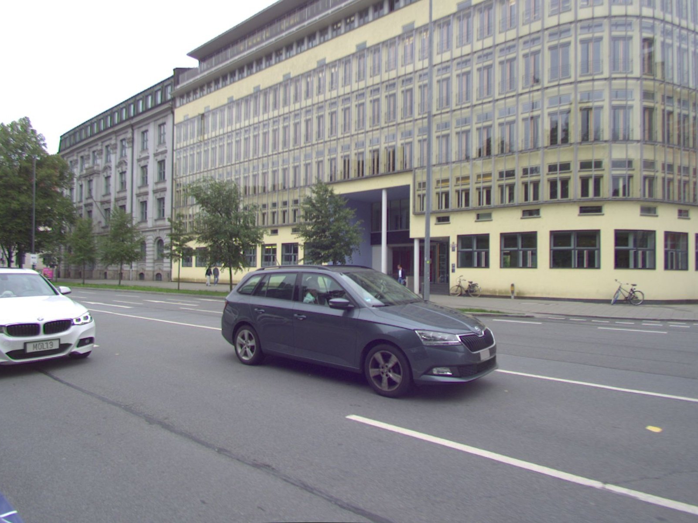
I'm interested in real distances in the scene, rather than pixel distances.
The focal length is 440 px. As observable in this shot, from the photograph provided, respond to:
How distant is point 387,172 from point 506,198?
782 centimetres

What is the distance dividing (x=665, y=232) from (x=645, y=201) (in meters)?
1.88

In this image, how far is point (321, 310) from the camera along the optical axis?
5591mm

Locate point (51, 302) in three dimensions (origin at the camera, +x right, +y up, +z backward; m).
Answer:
(-5.18, -0.69, -7.24)

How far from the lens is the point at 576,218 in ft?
74.8

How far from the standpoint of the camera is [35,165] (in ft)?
157

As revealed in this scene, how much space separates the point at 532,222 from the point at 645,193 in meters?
5.24

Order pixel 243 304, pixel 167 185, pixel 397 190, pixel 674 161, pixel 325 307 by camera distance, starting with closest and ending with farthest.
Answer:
pixel 325 307
pixel 243 304
pixel 674 161
pixel 397 190
pixel 167 185

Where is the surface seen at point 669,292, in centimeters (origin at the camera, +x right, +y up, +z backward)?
(1595, -149, -2301)

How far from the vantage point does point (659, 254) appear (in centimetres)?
2283

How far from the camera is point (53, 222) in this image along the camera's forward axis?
50.2 metres

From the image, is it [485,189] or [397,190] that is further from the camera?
[397,190]

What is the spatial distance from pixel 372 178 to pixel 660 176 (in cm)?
1568

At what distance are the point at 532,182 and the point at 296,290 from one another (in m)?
20.3

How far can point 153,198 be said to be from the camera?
4858cm

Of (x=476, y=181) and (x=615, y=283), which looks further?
(x=476, y=181)

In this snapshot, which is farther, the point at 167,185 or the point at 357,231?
the point at 167,185

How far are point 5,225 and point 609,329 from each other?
58697 mm

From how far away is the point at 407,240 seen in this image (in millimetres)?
33232

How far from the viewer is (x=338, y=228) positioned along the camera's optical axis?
66.1 ft

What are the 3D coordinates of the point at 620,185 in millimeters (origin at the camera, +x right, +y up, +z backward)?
(15153, 4138, -25570)

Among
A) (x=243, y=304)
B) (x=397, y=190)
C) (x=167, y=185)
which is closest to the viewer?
(x=243, y=304)

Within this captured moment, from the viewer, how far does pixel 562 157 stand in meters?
23.1
